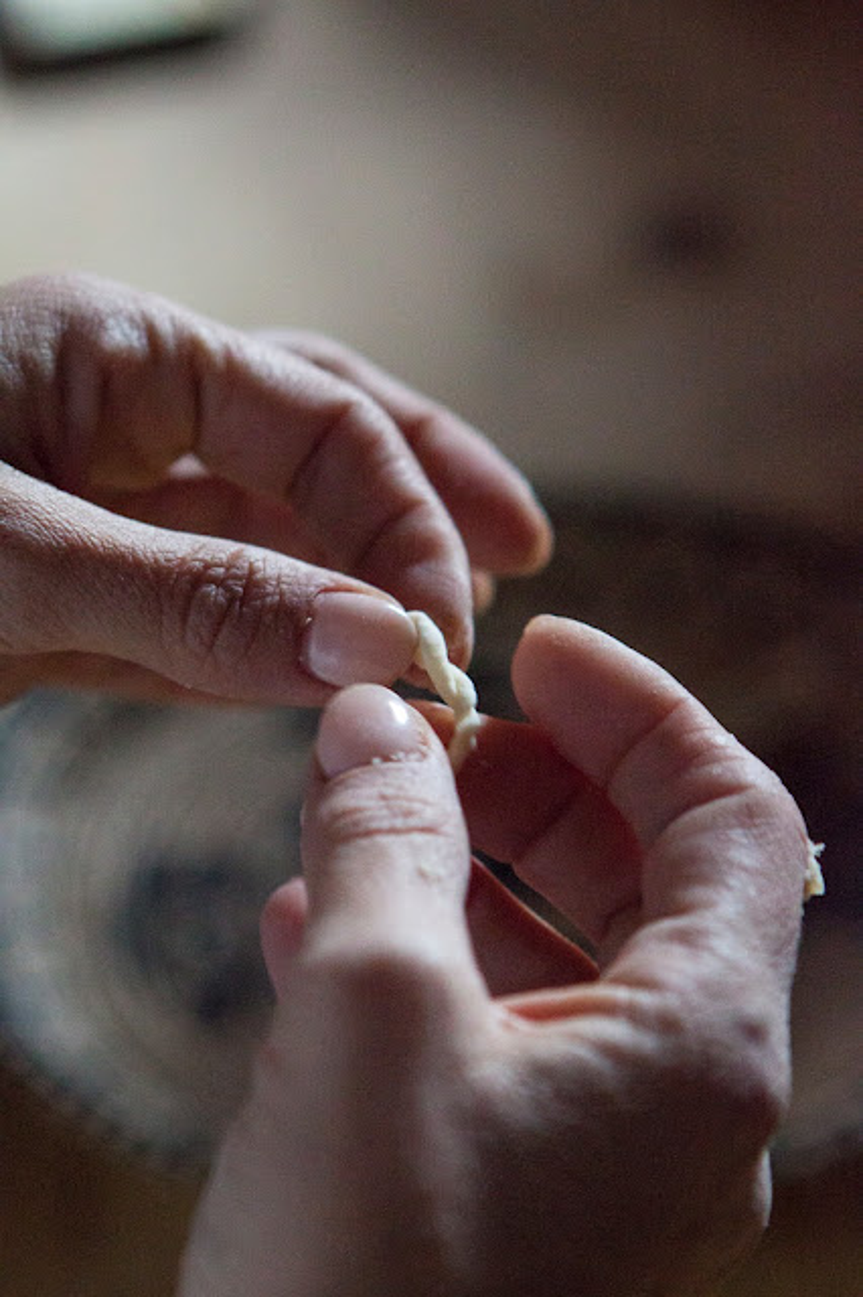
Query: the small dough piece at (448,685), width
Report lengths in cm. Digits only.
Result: 0.4
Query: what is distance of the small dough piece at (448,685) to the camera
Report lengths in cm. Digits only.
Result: 23.3
